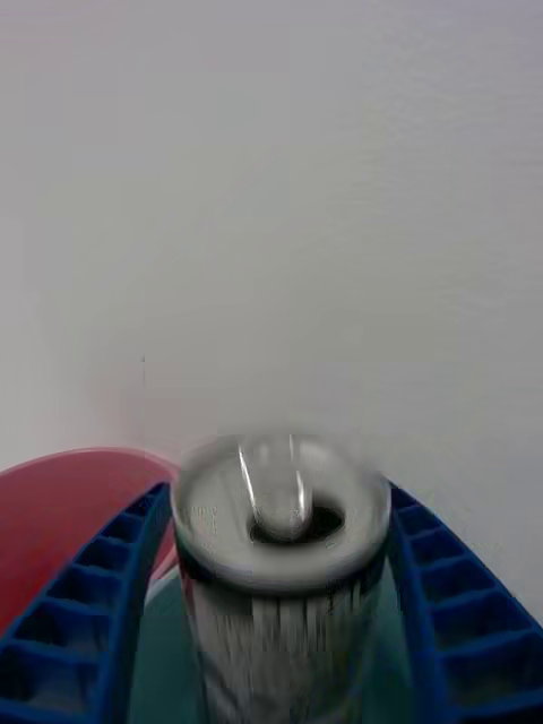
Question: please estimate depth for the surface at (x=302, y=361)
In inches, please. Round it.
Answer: 9 inches

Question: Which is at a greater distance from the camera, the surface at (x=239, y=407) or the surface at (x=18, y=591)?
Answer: the surface at (x=18, y=591)

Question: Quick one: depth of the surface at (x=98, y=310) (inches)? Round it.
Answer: 11 inches

